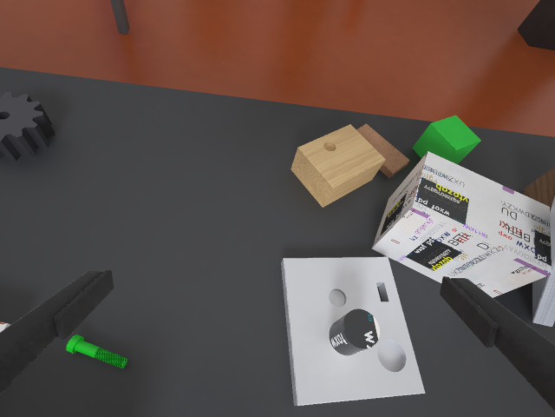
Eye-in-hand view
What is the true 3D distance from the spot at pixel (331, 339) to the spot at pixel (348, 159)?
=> Approx. 14.1 centimetres
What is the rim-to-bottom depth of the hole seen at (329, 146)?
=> Approx. 0.4 centimetres
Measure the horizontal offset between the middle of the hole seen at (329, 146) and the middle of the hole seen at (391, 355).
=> Approx. 16.2 centimetres
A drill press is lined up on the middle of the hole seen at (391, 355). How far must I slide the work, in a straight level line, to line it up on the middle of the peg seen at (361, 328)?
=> Approx. 3.2 centimetres
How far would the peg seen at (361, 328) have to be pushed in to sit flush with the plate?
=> Approx. 2.8 centimetres
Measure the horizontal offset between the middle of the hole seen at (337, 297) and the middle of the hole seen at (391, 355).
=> Approx. 4.9 centimetres
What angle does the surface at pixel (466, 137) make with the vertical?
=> Approx. 90 degrees
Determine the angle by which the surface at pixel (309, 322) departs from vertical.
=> Approx. 90 degrees
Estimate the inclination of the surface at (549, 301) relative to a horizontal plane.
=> Approx. 90 degrees
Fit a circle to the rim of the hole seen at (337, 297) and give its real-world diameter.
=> Approx. 1.3 centimetres
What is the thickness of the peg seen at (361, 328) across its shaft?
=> Approx. 2.2 centimetres
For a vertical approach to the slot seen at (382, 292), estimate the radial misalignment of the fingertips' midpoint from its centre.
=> Approx. 10.5 centimetres
